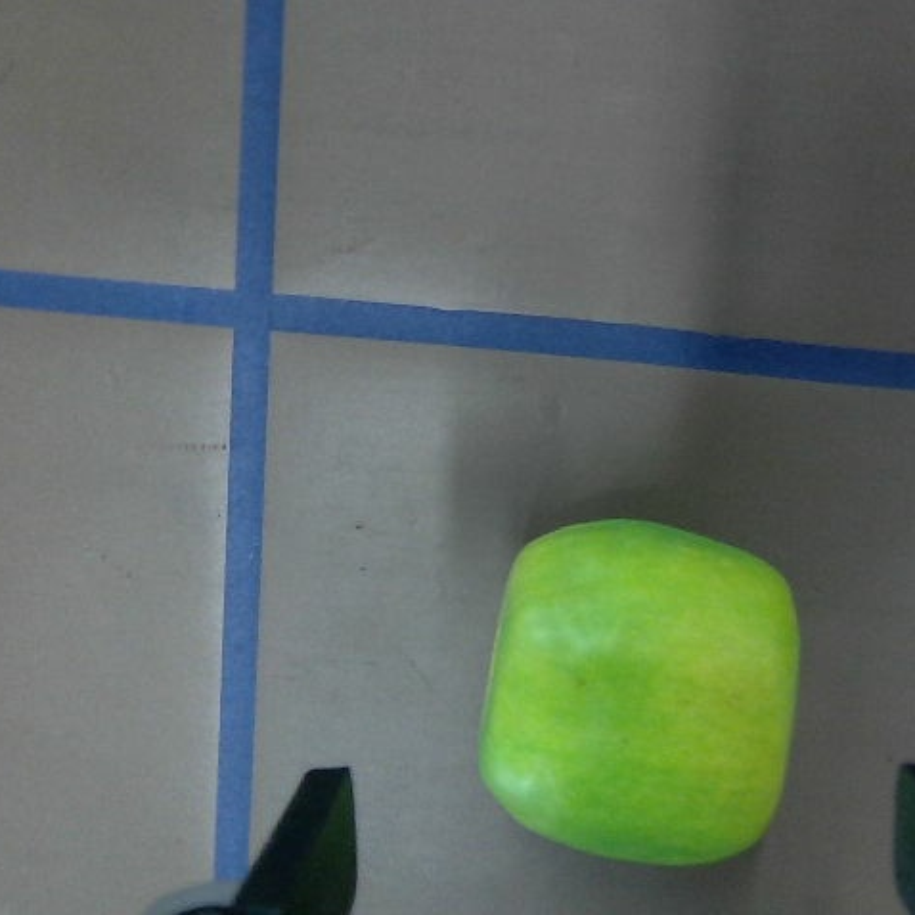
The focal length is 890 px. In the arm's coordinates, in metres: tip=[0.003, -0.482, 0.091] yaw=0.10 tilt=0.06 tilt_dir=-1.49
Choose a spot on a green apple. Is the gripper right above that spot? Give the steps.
Green apple: pixel (638, 709)
Spot straight below the gripper: (619, 713)
Error right in the picture ≈ 0.004 m
Error up in the picture ≈ 0.001 m
Picture right, in the arm's axes = (cos(yaw), sin(yaw)) = (cos(0.10), sin(0.10)) = (0.995, 0.100)
Picture up, in the arm's axes = (-sin(yaw), cos(yaw)) = (-0.100, 0.995)
Move = error right × picture right + error up × picture up = 0.004 × (0.995, 0.100) + 0.001 × (-0.100, 0.995) = (0.004, 0.001) m
Target = tip + move = (0.003, -0.482) + (0.004, 0.001) = (0.007, -0.481) m
Distance to move = √(0.004² + 0.001²) = 0.004 m
Lined up (within 0.02 m)? 0.004 < 0.02, so yes
